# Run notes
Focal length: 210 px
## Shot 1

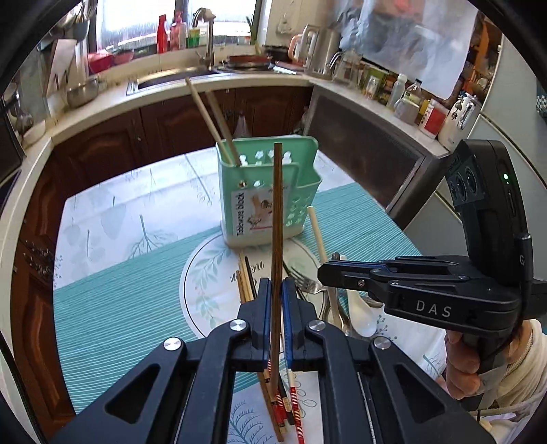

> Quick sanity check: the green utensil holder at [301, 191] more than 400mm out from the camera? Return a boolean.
False
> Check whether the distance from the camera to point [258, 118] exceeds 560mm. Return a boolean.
True
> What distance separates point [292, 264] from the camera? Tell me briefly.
Close to 311mm.
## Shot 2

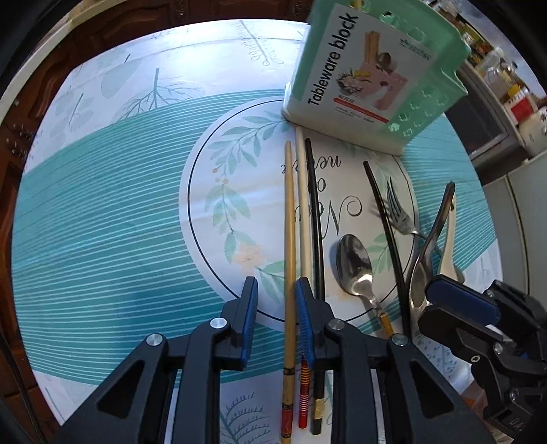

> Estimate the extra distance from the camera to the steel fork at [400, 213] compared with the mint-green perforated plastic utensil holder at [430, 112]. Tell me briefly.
49mm.
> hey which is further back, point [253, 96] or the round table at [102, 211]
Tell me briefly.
My answer is point [253, 96].
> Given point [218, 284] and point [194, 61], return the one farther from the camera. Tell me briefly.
Point [194, 61] is more distant.
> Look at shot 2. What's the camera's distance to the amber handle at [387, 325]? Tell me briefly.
About 126mm.
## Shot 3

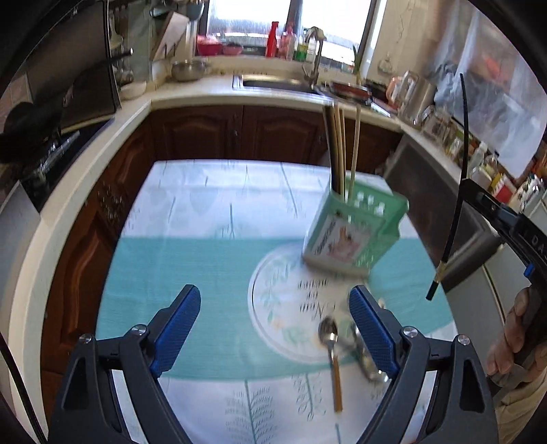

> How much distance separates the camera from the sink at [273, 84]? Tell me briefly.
Roughly 852mm from the viewpoint.
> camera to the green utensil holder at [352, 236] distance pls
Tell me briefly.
Approximately 283mm.
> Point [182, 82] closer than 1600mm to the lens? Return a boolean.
True
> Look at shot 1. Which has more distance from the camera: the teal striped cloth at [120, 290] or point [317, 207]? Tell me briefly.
Point [317, 207].
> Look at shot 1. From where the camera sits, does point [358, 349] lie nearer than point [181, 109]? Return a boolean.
True
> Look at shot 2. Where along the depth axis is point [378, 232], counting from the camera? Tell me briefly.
155mm or so.
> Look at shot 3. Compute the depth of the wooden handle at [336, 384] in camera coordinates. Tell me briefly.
Approximately 222mm.
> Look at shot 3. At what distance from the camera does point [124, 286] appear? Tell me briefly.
266mm from the camera.
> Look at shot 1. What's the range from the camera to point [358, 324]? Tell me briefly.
Depth: 255mm.
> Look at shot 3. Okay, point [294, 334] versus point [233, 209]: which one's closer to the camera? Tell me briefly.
Point [294, 334] is nearer.
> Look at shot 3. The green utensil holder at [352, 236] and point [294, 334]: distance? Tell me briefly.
162mm
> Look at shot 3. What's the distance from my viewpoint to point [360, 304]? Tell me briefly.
Maybe 108mm.
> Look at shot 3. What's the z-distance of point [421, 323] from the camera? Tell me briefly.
Depth: 296mm.
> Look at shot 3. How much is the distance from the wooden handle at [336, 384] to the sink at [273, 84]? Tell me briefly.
Approximately 1129mm.
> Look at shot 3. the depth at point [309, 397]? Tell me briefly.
Roughly 211mm from the viewpoint.
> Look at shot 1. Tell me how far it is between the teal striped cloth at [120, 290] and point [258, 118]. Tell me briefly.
Approximately 856mm.
